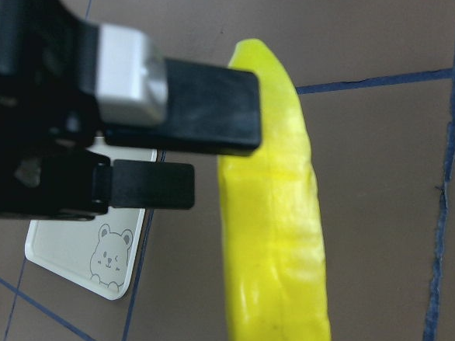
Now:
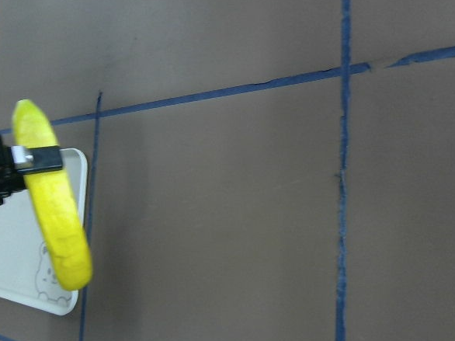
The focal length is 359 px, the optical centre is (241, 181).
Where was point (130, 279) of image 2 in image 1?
[185, 273]
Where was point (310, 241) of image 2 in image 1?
[396, 258]
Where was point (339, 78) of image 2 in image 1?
[450, 80]
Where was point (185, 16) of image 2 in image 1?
[277, 11]
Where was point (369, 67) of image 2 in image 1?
out of view
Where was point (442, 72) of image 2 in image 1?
out of view
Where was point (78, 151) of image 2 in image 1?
hidden
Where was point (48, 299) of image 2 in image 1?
[100, 282]
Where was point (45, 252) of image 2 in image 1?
[104, 234]
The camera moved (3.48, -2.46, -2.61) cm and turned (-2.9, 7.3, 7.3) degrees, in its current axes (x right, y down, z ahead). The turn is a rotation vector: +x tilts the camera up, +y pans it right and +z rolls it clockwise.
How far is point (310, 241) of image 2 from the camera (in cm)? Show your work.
Same point in image 1: (396, 258)
Lens distortion: small
Corrected for the turn = (396, 258) rotated by (2.9, -7.3, -7.3) degrees = (350, 220)
Shift in x = 350 - 310 = 40 px
Pixels from centre = 350 - 241 = 109 px
Depth = (focal length * move right - pixels from centre * move ahead) / shift = (359 * 3.48 - 109 * (-2.61)) / 40 = (1249.32 - (-284.49)) / 40 = 1533.81 / 40 = 38.3 cm
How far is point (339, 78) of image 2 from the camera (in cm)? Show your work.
Same point in image 1: (450, 80)
Lens distortion: small
Corrected for the turn = (450, 80) rotated by (2.9, -7.3, -7.3) degrees = (381, 45)
Shift in x = 381 - 339 = 42 px
Pixels from centre = 381 - 241 = 140 px
Depth = (focal length * move right - pixels from centre * move ahead) / shift = (359 * 3.48 - 140 * (-2.61)) / 42 = (1249.32 - (-365.4)) / 42 = 1614.72 / 42 = 38.4 cm
